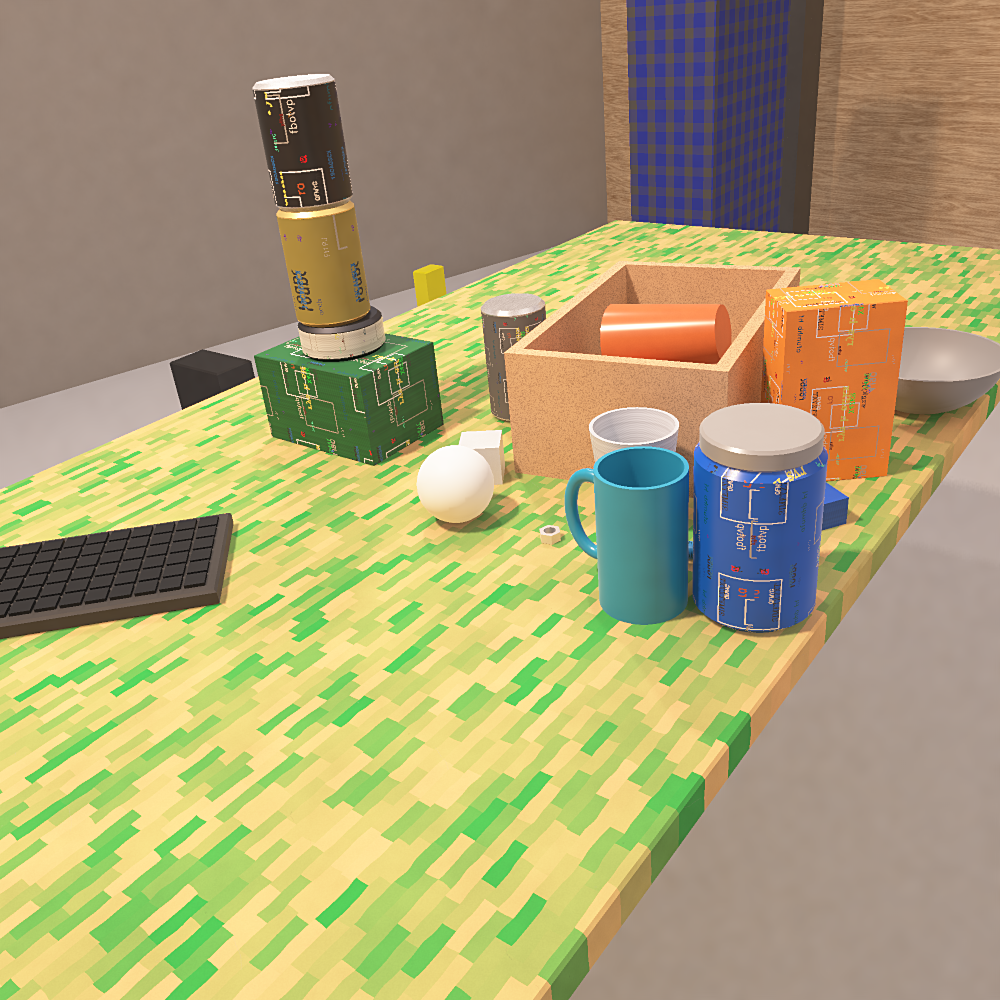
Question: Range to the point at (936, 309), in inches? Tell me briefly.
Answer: The point at (936, 309) sits about 47.0 inches away.

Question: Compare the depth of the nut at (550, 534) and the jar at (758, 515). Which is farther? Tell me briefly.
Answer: The nut is deeper.

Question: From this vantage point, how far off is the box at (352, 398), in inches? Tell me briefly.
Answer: It's 36.1 inches away.

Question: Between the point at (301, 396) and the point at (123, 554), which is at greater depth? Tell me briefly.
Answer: My answer is the point at (301, 396).

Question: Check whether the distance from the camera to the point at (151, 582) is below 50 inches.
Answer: Yep

